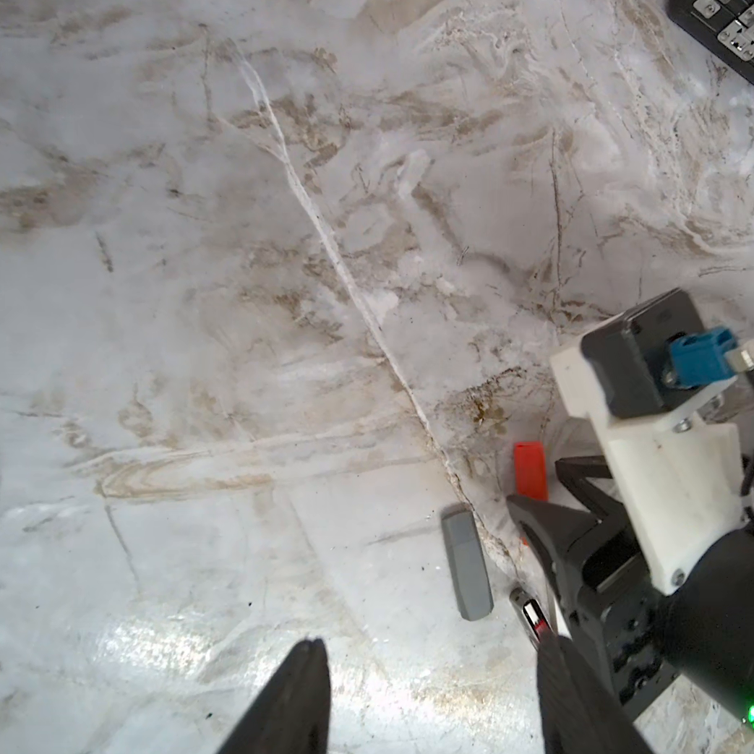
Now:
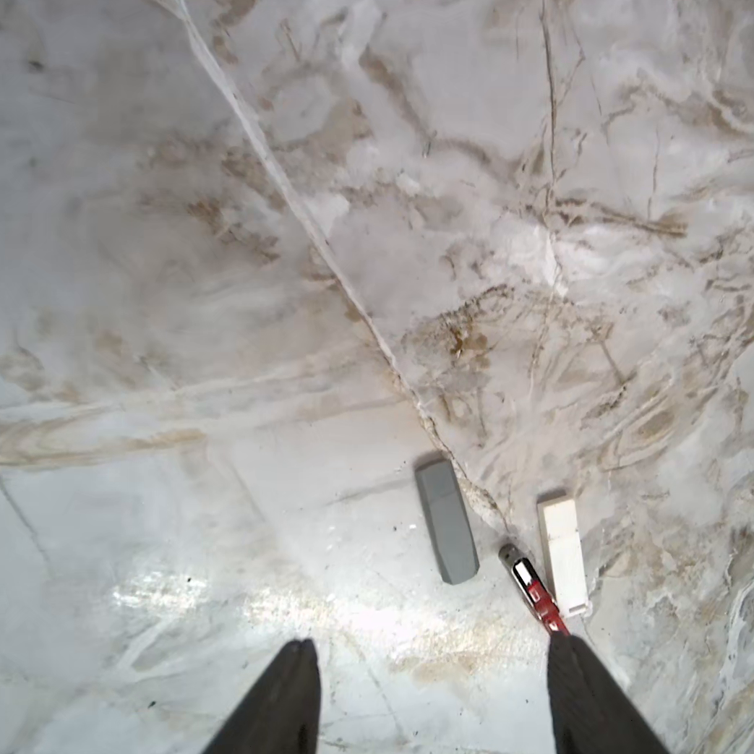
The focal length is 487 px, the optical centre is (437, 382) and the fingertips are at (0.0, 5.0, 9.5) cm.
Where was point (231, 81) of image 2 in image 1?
[316, 206]
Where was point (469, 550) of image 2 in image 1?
[485, 591]
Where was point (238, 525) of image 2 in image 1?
[293, 559]
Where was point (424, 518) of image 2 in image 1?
[448, 561]
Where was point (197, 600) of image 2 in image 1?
[255, 622]
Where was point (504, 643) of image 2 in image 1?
[513, 679]
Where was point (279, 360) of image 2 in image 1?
[336, 420]
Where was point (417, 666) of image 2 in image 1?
[436, 695]
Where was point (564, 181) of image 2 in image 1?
[568, 287]
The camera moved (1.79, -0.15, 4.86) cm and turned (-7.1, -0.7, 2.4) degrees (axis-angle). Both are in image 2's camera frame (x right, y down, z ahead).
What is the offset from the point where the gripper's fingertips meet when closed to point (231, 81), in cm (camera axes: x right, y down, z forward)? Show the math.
Same point in image 1: (316, 206)
Lens distortion: small
With the camera's turn undone = (316, 206) rotated by (7.1, 0.7, -2.4) degrees = (307, 140)
Disparity in x = 307 - 231 = 76 px
Pixels from centre = 307 - 437 = -130 px
Depth = (focal length * move right - pixels from centre * move ahead) / disparity = (487 * 1.79 - (-130) * 4.86) / 76 = (871.73 - (-631.8)) / 76 = 1503.53 / 76 = 19.8 cm
Right of the camera: about -8.3 cm
Down from the camera: about -11.5 cm
From the fingertips = (right, down, depth) - fingertips = (-8.3, -11.5, 19.8) - (0.0, 5.0, 9.5) = (-8.3, -16.5, 10.3) cm
Would the fingertips close on that exact spot? no
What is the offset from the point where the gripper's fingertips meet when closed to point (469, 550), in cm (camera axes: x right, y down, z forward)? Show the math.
Same point in image 1: (485, 591)
Lens distortion: small, but non-square pixels can throw off triangulation
Estimated depth: about 22.6 cm
Right of the camera: about 1.5 cm
Down from the camera: about 7.3 cm
From the fingertips = (right, down, depth) - fingertips = (1.5, 7.3, 22.6) - (0.0, 5.0, 9.5) = (1.5, 2.3, 13.1) cm
Would the fingertips close on that exact spot? no
